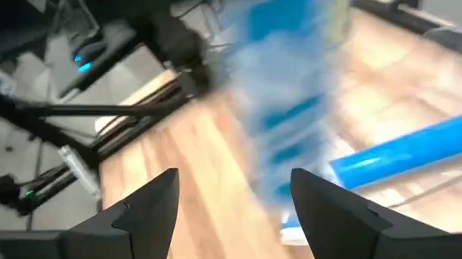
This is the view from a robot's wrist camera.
measured fingertip distance to the blue tube seen at x=431, y=144 = 341 millimeters
